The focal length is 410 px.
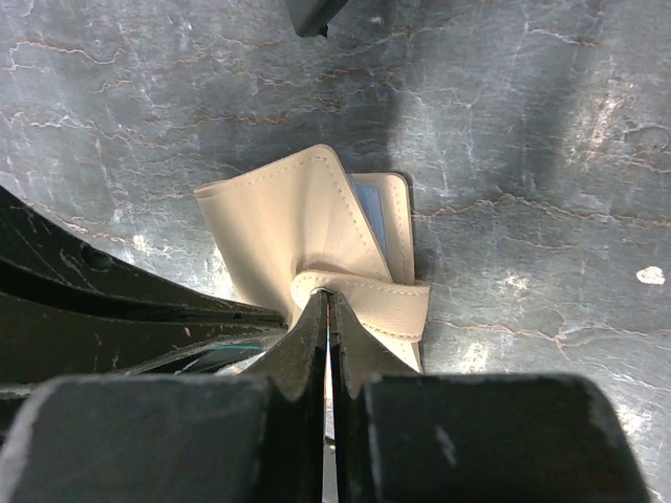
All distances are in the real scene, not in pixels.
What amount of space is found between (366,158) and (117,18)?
0.367ft

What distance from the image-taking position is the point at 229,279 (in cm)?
19.8

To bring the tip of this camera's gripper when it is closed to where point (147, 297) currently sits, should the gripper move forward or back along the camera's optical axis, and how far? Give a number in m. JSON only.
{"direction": "back", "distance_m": 0.028}

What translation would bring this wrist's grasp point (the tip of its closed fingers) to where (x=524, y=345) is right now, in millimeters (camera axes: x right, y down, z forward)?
(72, 16, 1)

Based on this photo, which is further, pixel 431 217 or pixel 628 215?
pixel 431 217

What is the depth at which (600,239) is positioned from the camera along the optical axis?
124 millimetres

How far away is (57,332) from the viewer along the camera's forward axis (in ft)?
0.299

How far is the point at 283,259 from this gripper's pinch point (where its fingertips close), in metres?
0.023

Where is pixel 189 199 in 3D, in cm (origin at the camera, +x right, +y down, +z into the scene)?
(-6.5, -2.4, 18.5)

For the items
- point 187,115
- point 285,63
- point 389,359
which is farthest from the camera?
point 187,115

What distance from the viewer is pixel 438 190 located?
13.7cm

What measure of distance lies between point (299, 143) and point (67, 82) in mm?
117

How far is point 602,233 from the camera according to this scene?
0.403 feet

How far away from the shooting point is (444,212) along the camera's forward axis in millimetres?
140

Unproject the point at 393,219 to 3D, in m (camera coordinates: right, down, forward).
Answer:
(0.021, -0.012, 0.145)

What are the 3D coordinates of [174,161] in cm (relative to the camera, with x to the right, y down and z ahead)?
(-6.9, -4.0, 17.8)

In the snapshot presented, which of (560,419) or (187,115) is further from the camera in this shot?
(187,115)

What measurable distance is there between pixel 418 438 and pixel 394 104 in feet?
0.385

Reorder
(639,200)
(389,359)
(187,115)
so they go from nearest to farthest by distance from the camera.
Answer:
1. (389,359)
2. (639,200)
3. (187,115)

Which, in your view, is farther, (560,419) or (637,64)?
(637,64)

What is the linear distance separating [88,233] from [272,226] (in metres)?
0.140

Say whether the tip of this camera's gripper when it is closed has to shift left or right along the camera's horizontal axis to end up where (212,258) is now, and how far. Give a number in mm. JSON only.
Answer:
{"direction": "left", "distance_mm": 56}

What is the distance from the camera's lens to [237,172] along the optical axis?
16.7 cm

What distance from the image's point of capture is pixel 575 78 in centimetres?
10.9

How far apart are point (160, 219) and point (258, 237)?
7.4 cm

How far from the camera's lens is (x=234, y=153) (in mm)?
163

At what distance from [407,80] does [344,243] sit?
56mm
